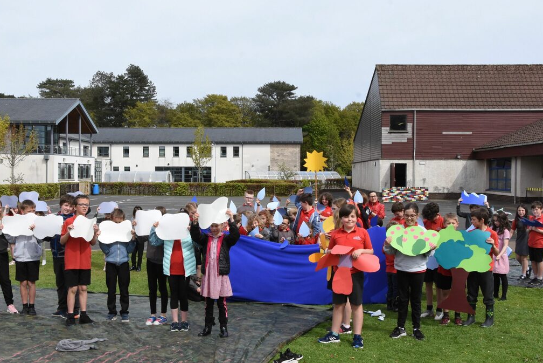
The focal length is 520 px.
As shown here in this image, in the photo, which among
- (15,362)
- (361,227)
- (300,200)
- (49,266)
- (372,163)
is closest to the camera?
(15,362)

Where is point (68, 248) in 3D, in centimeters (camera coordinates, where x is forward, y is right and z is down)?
(697, -273, 90)

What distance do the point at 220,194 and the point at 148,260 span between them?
40.5 metres

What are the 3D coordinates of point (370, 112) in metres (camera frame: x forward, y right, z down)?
(44.72, 8.43, -5.83)

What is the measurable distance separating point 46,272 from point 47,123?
3941 cm

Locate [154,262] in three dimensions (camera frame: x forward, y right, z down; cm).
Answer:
(696, -156, 108)

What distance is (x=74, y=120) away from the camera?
53.2 meters

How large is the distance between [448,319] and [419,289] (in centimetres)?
117

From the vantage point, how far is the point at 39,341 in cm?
613

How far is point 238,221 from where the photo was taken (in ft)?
30.1

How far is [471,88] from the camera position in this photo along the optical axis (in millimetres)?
39570

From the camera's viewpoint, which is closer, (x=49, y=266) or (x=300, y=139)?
(x=49, y=266)

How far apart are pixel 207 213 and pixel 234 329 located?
1583 mm

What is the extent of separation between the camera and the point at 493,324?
7180mm

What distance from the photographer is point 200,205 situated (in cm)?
652

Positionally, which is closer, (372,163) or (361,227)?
(361,227)

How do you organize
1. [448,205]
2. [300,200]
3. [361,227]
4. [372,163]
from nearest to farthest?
[361,227]
[300,200]
[448,205]
[372,163]

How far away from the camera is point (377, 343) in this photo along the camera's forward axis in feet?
20.9

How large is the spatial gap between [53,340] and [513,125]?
38268mm

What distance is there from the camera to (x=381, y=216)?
1013cm

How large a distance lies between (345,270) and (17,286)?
635 cm

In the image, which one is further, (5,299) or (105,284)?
(105,284)

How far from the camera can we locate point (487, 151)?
36167mm
